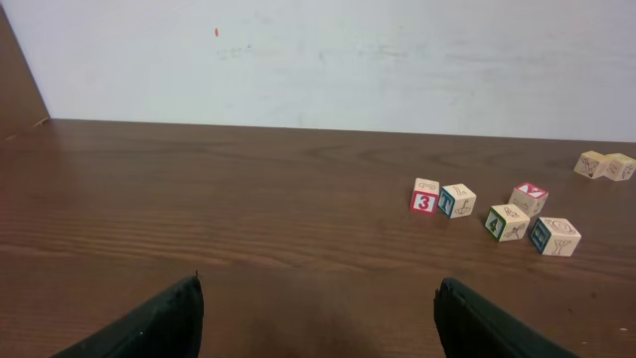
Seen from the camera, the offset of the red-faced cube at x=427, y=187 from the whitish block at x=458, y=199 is 3.0 cm left, 1.3 cm up and 2.0 cm forward.
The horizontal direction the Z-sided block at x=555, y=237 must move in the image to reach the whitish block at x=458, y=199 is left.
